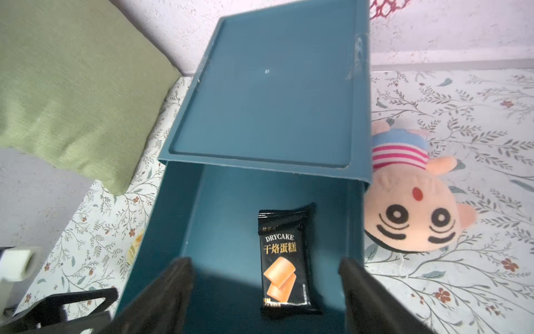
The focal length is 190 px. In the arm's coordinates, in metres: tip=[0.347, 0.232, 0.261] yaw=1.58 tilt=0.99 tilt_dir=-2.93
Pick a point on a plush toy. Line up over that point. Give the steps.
Plush toy: at (413, 214)
Where the gripper would land: (292, 271)
Gap right in the image ≈ 0.133 m
Gap up in the image ≈ 0.057 m
Image right, in the arm's axes = (cos(yaw), sin(yaw)) = (cos(1.58), sin(1.58)) = (-0.009, 1.000)
Image up, in the arm's axes = (-sin(yaw), cos(yaw)) = (-1.000, -0.009)
Move = gap right * image right + gap up * image up = 0.133 * (-0.009, 1.000) + 0.057 * (-1.000, -0.009) = (-0.058, 0.132) m
Goal = tip + move = (0.347, 0.232) + (-0.058, 0.132) = (0.289, 0.364) m
Length of the move = sqrt((-0.058)^2 + 0.132^2) = 0.144 m
Lined up before moving (within 0.02 m)? 0.144 >= 0.02, so no
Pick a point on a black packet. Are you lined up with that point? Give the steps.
Black packet: at (281, 240)
Where the gripper would land: (292, 271)
Gap right in the image ≈ -0.008 m
Gap up in the image ≈ 0.025 m
Image right, in the arm's axes = (cos(yaw), sin(yaw)) = (cos(1.58), sin(1.58)) = (-0.009, 1.000)
Image up, in the arm's axes = (-sin(yaw), cos(yaw)) = (-1.000, -0.009)
Move = gap right * image right + gap up * image up = -0.008 * (-0.009, 1.000) + 0.025 * (-1.000, -0.009) = (-0.025, -0.008) m
Goal = tip + move = (0.347, 0.232) + (-0.025, -0.008) = (0.322, 0.224) m
Length of the move = sqrt((-0.025)^2 + (-0.008)^2) = 0.026 m
Lined up (within 0.02 m)? 0.026 >= 0.02, so no
